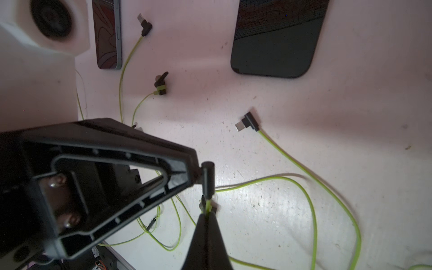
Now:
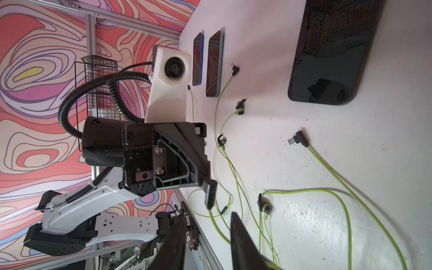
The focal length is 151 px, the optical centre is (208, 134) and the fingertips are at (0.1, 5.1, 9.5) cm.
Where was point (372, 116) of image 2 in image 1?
[327, 91]
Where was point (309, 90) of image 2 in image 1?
[257, 60]
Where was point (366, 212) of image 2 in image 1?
[322, 192]
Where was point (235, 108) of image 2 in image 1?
[154, 85]
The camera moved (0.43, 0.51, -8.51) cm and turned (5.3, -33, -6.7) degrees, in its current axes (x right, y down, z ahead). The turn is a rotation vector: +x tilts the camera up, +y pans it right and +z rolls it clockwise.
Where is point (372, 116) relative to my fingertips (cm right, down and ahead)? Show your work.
Same point in image 1: (327, 91)
Lens distortion: small
With the camera's turn undone = (327, 91) rotated by (-5.3, 33, 6.7) degrees = (652, 100)
Disparity in x = 652 - 372 = 280 px
Pixels from centre = 652 - 208 = 444 px
Depth = (focal length * move right - pixels from centre * move ahead) / disparity = (151 * 0.43 - 444 * (-8.51)) / 280 = (64.93 - (-3778.44)) / 280 = 3843.37 / 280 = 13.7 cm
Right of the camera = (x - centre x) * depth / focal length = (372 - 208) * 13.7 / 151 = 14.9 cm
Down from the camera = (y - centre y) * depth / focal length = (116 - 134) * 13.7 / 151 = -1.6 cm
Offset = (right, down, depth) - fingertips = (14.9, -1.6, 13.7) - (0.1, 5.1, 9.5) = (14.8, -6.7, 4.2) cm
Is that point where the fingertips would close? no
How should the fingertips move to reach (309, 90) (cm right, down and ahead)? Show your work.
Same point in image 1: (257, 60)
Lens distortion: small
With the camera's turn undone = (257, 60) rotated by (-5.3, 33, 6.7) degrees = (401, 59)
Disparity in x = 401 - 309 = 92 px
Pixels from centre = 401 - 208 = 193 px
Depth = (focal length * move right - pixels from centre * move ahead) / disparity = (151 * 0.43 - 193 * (-8.51)) / 92 = (64.93 - (-1642.43)) / 92 = 1707.36 / 92 = 18.6 cm
Right of the camera ≈ 12.5 cm
Down from the camera ≈ -5.1 cm
Offset = (right, down, depth) - fingertips = (12.5, -5.1, 18.6) - (0.1, 5.1, 9.5) = (12.4, -10.2, 9.1) cm
Is that point where the fingertips would close? no
